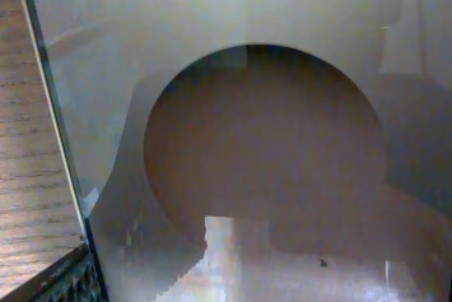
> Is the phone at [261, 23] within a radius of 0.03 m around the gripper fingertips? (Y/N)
N
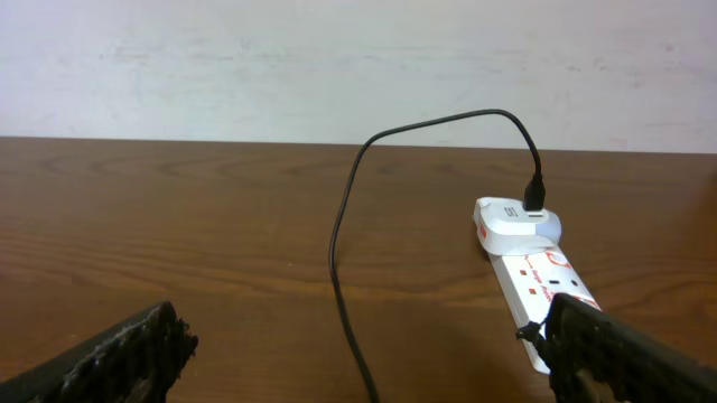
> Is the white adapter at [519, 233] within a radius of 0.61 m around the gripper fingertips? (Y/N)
Y
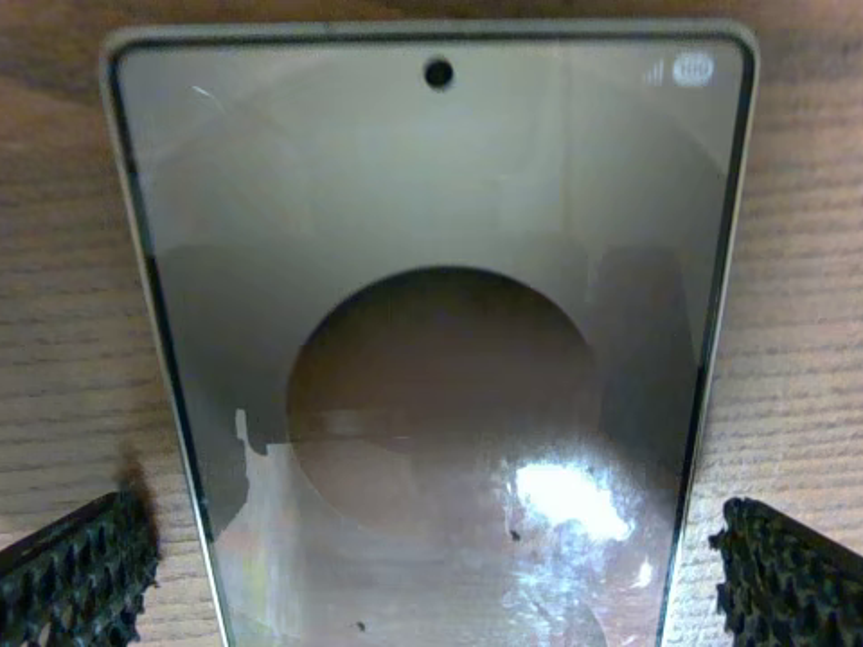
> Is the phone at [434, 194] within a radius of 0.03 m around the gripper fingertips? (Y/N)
N
